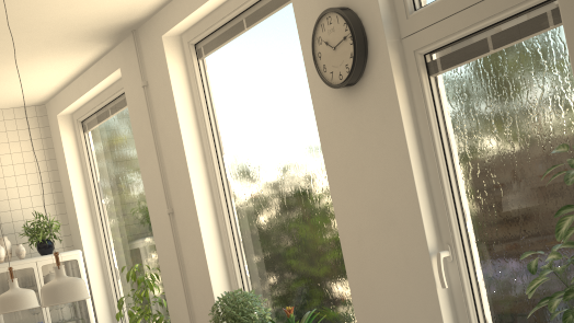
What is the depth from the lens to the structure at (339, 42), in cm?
450.0
